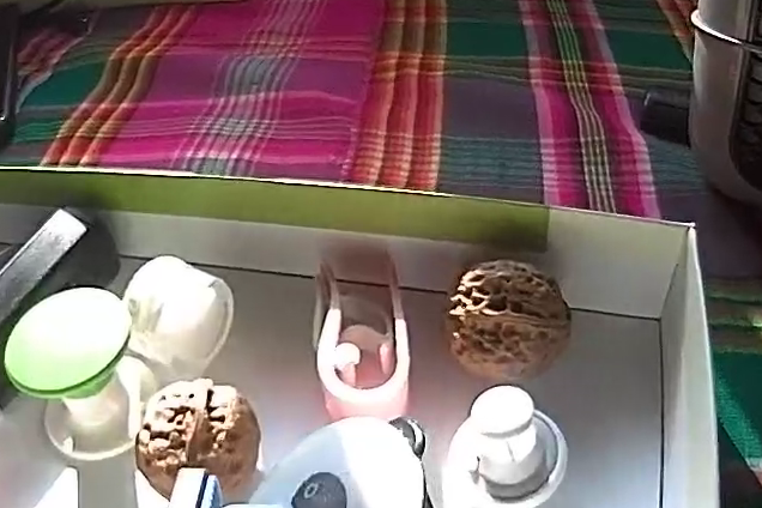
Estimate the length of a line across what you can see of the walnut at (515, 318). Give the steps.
Physical size ≈ 3.0 cm
Opposite edges: (447, 324), (570, 315)
Size in the image = √((570 - 447)² + (324 - 315)²) = 123 px
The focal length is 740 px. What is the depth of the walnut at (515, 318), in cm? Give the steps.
Distance from the camera = focal length × physical size / size in the image = 740 × 3.0 / 123 = 18.0 cm
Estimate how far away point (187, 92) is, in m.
0.308
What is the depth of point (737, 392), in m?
0.171
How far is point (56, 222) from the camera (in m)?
0.212
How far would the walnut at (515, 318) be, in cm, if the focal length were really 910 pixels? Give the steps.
Distance from the camera = focal length × physical size / size in the image = 910 × 3.0 / 123 = 22.2 cm
